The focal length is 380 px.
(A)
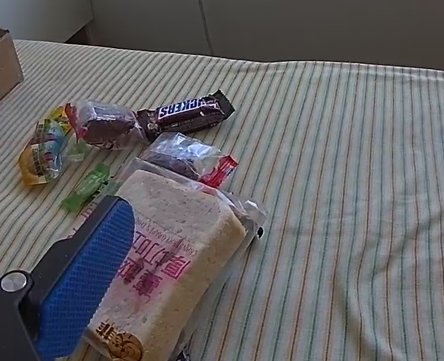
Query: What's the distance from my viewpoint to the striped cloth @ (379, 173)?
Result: The depth is 27.7 centimetres.
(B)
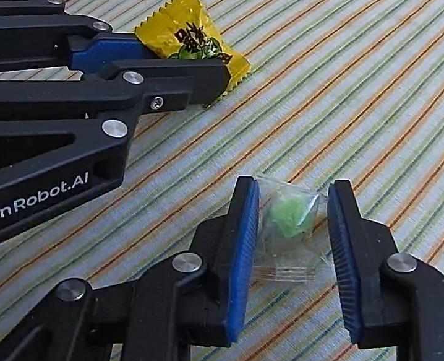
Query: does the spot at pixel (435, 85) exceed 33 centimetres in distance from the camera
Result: no
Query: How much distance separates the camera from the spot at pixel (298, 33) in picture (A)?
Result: The camera is 69.6 centimetres from the spot at pixel (298, 33) in picture (A).
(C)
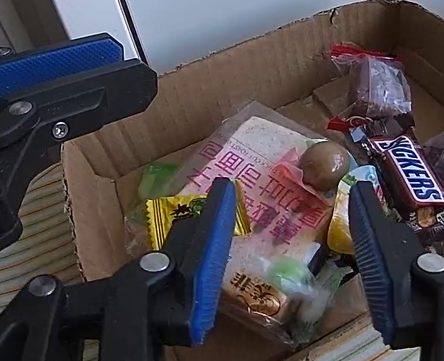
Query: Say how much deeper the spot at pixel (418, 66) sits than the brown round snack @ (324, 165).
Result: The gap is 6.6 centimetres.
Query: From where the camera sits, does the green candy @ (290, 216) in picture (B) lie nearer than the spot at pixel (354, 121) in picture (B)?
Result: yes
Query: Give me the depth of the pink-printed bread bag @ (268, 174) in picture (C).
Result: Depth: 19.7 centimetres.
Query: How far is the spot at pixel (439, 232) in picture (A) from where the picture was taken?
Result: The camera is 23.0 centimetres from the spot at pixel (439, 232) in picture (A).
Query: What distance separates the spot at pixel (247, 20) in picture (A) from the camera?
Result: About 70.5 centimetres.
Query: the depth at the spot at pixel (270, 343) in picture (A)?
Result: It's 19.9 centimetres away.
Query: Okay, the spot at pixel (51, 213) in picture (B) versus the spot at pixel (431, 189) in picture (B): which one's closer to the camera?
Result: It's the spot at pixel (51, 213) in picture (B).
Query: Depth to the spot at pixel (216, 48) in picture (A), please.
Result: Approximately 77.2 centimetres.
